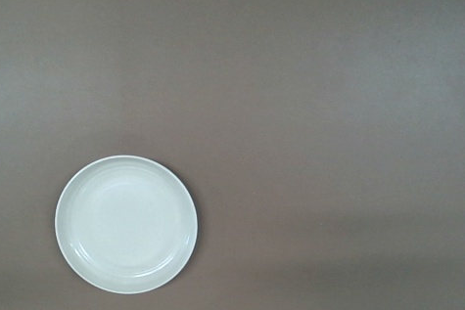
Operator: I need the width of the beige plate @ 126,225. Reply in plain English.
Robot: Around 20.0 centimetres, I'd say.
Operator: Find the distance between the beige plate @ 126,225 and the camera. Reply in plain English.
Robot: Roughly 54.8 centimetres from the viewpoint.
